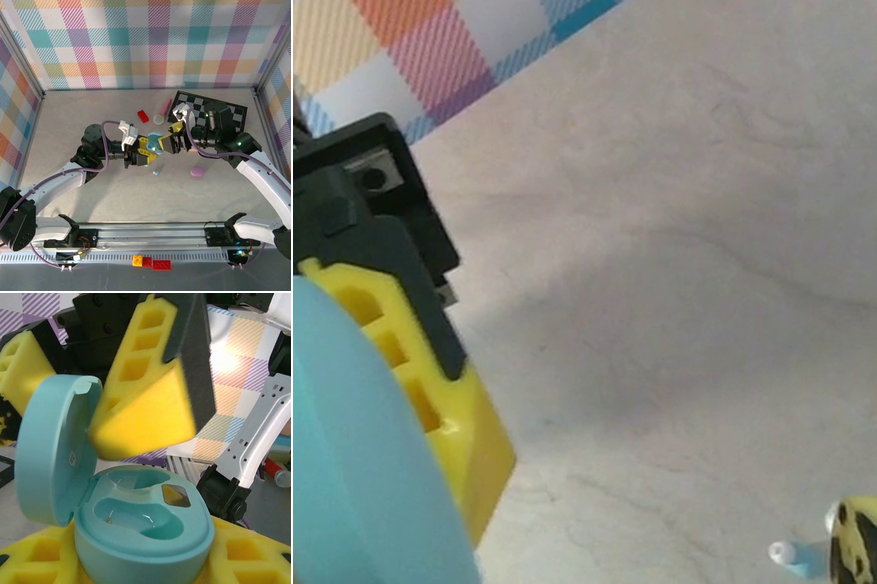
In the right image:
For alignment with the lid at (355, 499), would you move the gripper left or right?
left
